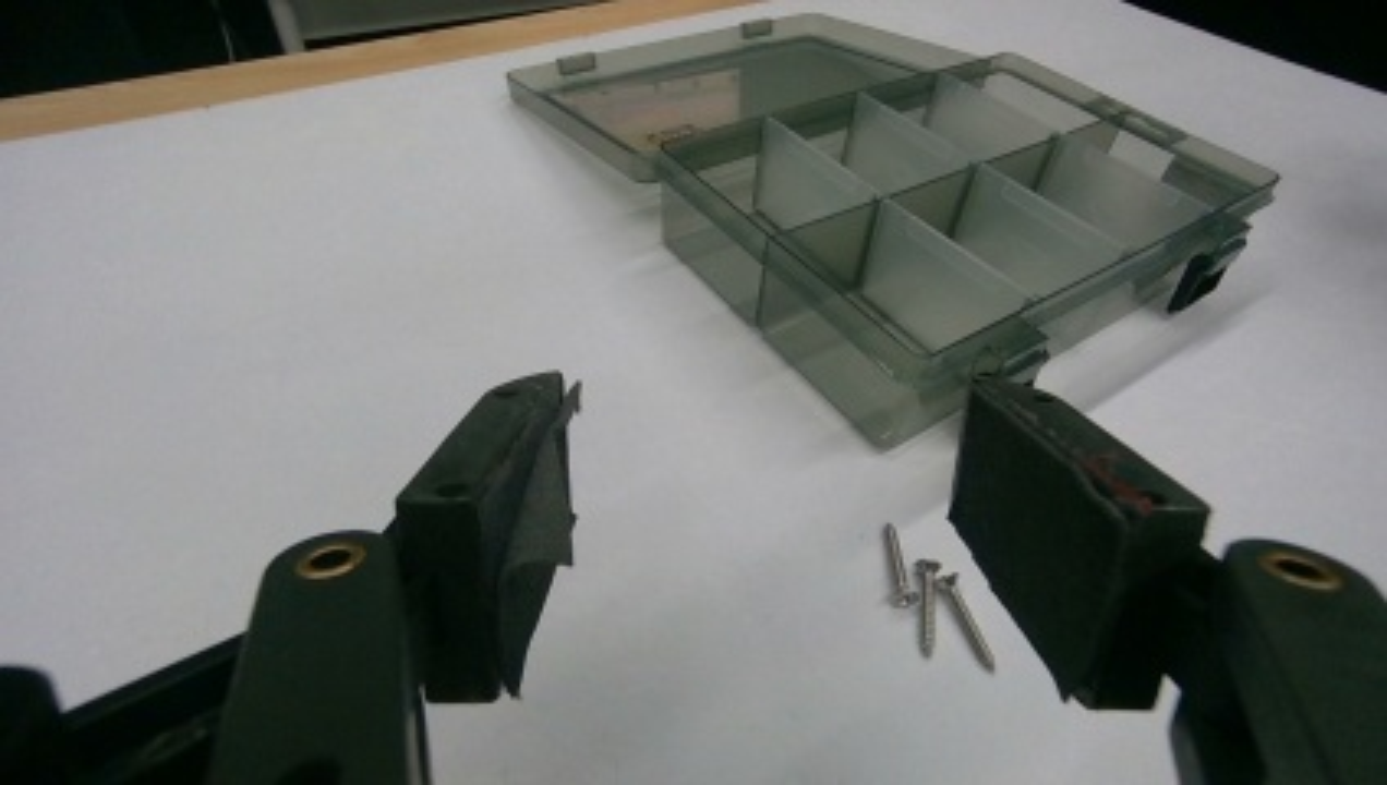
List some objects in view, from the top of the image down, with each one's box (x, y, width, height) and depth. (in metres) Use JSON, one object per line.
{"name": "clear plastic compartment box", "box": [510, 16, 766, 432], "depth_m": 0.230}
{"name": "silver metal screw", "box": [916, 559, 26, 98], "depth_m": 0.182}

